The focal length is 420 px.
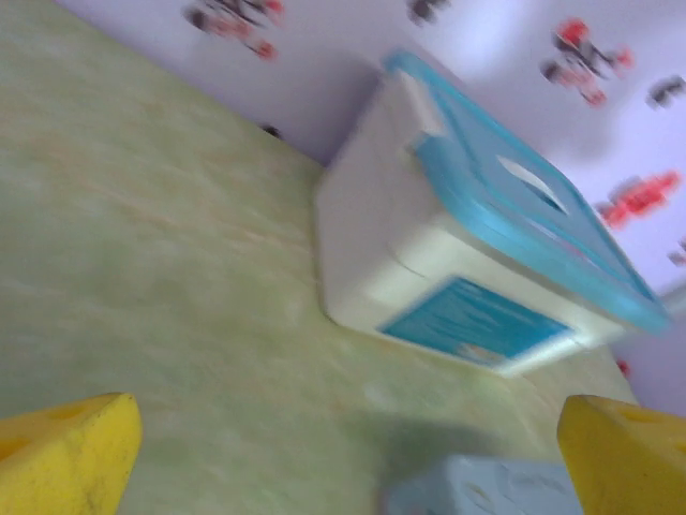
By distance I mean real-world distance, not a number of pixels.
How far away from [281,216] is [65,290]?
21.9 cm

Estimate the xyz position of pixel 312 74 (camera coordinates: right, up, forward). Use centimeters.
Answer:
(-3.6, 21.2, 48.9)

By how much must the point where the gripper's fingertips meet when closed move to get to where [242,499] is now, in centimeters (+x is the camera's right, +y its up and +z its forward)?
(-6.1, -11.4, 15.3)

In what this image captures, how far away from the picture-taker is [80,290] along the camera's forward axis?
0.264 meters

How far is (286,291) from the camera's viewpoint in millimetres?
376

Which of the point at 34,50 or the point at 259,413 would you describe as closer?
the point at 259,413

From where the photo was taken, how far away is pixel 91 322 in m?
0.255

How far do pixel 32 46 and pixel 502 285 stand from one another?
0.449m

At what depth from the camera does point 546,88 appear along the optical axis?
51.3 centimetres

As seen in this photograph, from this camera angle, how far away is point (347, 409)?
33.8 centimetres

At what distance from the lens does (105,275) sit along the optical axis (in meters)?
0.280

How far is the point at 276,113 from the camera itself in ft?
1.705

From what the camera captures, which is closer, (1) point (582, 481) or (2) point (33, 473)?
(2) point (33, 473)

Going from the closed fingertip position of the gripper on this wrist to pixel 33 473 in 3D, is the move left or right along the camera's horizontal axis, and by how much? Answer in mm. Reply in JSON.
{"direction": "left", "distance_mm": 49}

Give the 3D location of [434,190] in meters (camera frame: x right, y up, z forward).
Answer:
(0.060, 0.044, 0.276)

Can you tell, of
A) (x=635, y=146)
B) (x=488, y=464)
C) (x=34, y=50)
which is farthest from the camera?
(x=635, y=146)

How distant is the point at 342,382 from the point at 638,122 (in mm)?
523

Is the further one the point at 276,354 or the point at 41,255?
the point at 276,354

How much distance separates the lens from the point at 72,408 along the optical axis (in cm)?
8.4

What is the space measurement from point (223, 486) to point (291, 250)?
22.1 centimetres

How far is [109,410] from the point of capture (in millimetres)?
84

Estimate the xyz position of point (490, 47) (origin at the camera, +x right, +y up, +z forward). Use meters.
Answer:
(0.168, 0.239, 0.477)

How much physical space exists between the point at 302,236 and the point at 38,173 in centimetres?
22.9

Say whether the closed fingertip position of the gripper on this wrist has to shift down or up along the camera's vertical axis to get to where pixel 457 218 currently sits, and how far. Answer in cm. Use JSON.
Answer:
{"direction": "up", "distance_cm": 5.4}

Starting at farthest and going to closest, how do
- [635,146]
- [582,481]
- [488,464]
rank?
[635,146] → [488,464] → [582,481]

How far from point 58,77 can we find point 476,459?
45.1 cm

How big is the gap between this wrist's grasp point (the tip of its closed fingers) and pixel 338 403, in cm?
25.6
